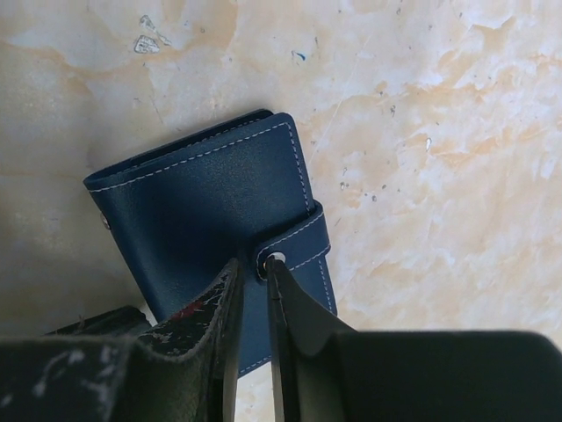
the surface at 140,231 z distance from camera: 13.4 centimetres
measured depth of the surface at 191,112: 14.0 centimetres
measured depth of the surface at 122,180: 12.8 centimetres
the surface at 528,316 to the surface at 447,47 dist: 22.4 centimetres
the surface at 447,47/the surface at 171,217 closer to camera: The surface at 171,217
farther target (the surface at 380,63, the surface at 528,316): The surface at 528,316
